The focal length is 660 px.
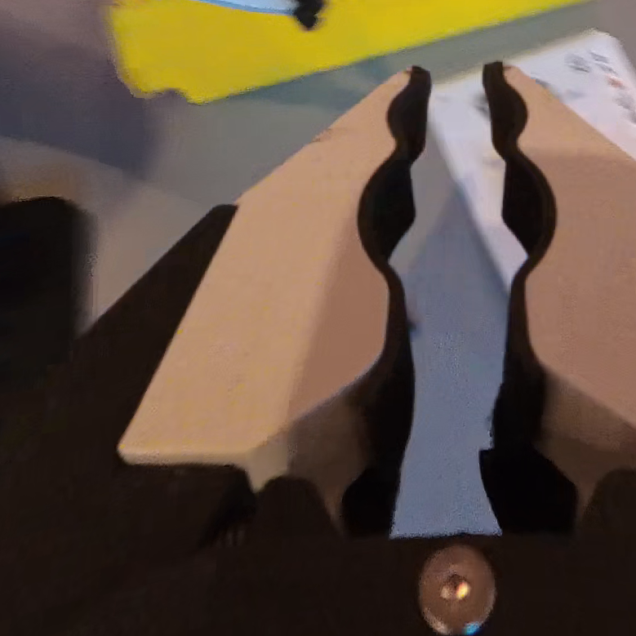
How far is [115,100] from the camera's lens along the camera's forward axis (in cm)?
41.5

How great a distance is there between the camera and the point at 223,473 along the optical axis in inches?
2.86

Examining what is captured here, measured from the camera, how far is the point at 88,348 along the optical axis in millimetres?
86

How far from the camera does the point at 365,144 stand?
105 mm

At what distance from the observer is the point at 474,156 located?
35.6 centimetres

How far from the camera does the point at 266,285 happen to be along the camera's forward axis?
0.287ft

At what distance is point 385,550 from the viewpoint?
6.0 cm

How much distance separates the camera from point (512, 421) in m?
0.319
